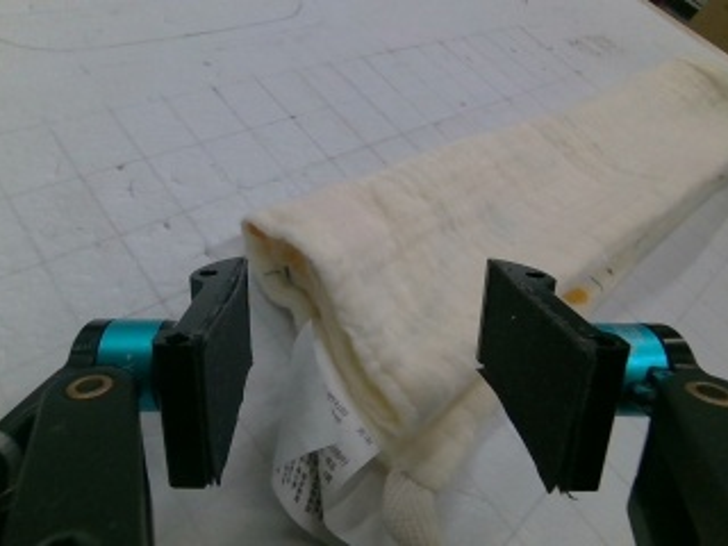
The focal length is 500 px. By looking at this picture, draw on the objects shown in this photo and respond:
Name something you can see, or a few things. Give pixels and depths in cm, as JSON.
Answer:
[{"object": "towel", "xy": [522, 205], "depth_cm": 17.4}]

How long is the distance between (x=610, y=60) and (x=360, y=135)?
225 millimetres

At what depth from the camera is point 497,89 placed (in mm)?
252

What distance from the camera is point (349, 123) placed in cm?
19.4

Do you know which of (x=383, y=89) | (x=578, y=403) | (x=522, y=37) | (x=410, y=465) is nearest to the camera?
(x=578, y=403)

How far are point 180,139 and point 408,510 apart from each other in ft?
0.42

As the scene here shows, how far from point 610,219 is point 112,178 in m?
0.17

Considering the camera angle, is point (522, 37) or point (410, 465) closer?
point (410, 465)

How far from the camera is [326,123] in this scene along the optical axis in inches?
7.45

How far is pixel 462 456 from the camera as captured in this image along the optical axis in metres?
0.13

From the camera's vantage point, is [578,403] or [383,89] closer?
[578,403]

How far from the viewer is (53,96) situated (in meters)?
0.15

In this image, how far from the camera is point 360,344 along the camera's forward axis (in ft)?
0.37

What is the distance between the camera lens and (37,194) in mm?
128

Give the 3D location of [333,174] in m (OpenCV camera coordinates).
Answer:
(-0.011, -0.035, 0.174)

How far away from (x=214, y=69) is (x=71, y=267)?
0.337ft

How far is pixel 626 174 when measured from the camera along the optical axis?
0.20 m

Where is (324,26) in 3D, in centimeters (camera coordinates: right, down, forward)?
(-1.9, -11.7, 23.2)
